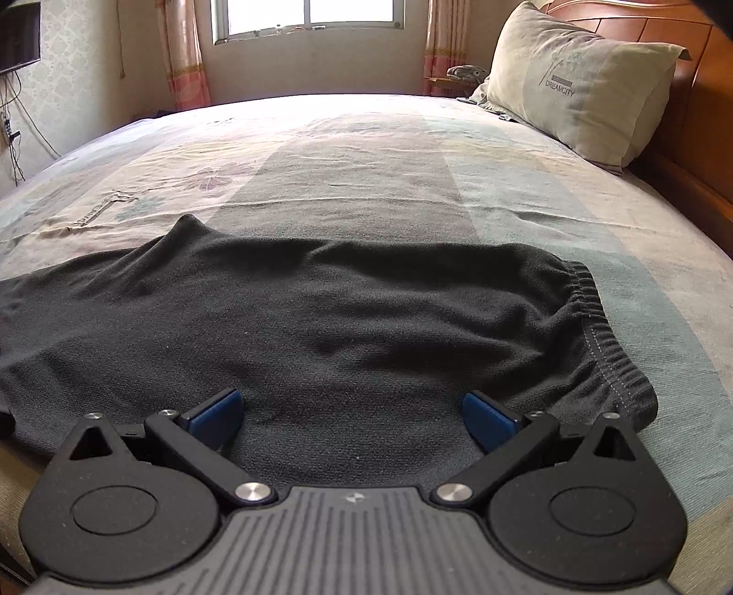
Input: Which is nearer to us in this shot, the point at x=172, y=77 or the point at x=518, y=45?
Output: the point at x=518, y=45
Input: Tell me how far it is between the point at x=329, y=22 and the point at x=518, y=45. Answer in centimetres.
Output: 188.0 cm
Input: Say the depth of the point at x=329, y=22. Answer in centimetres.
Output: 176.8 cm
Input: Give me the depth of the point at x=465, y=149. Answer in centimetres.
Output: 47.0 cm
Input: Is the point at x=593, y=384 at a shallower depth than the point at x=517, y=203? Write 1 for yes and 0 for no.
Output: 1
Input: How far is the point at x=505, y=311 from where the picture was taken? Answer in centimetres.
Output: 17.6 cm
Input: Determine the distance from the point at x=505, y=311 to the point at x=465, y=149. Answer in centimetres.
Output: 40.0 cm
